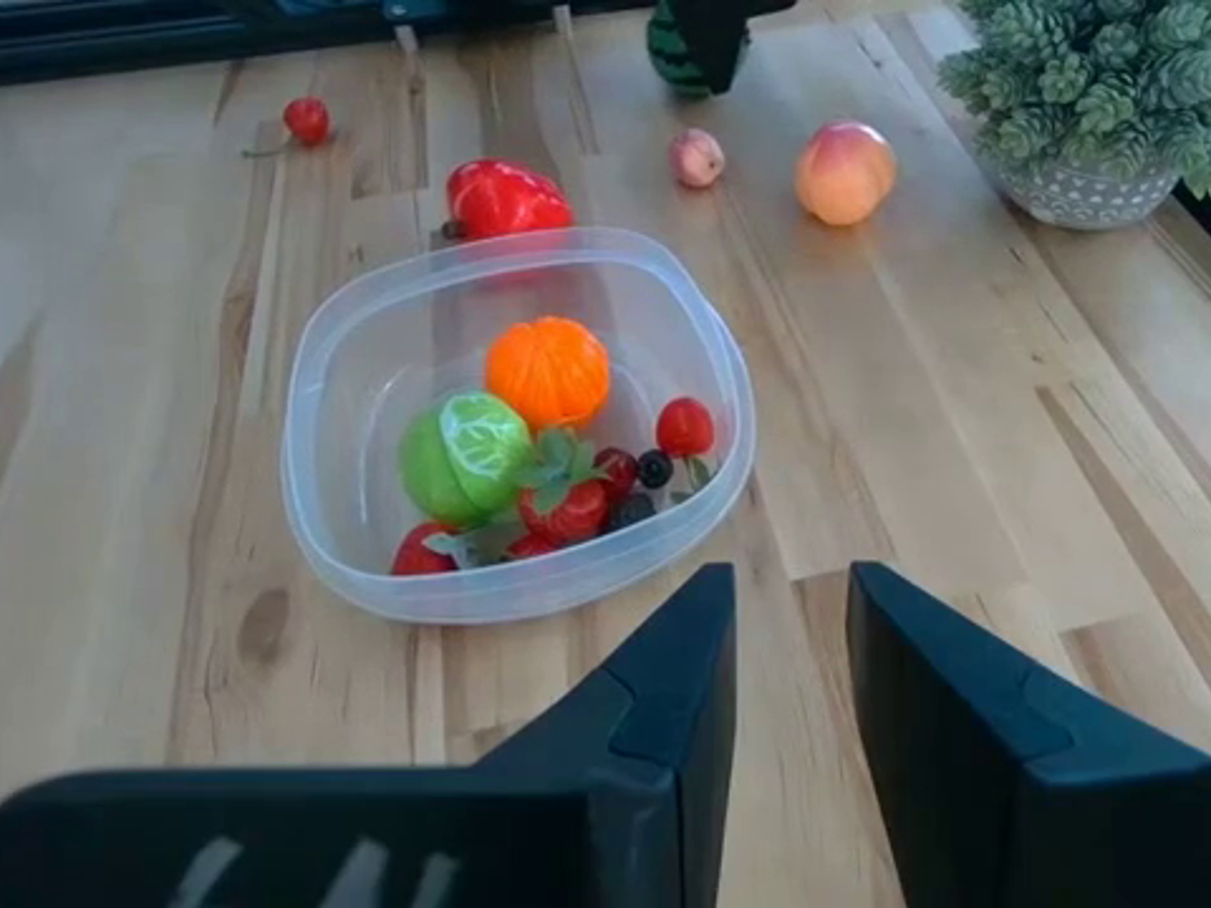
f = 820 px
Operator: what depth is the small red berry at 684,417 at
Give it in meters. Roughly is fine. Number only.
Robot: 0.33
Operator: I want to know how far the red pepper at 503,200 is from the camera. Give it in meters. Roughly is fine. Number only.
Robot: 0.39
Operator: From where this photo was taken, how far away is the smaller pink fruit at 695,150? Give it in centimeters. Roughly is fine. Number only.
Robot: 45
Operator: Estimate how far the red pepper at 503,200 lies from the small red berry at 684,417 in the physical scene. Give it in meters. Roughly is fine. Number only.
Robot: 0.15
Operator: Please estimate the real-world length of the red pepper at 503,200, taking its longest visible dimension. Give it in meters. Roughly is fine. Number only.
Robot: 0.05
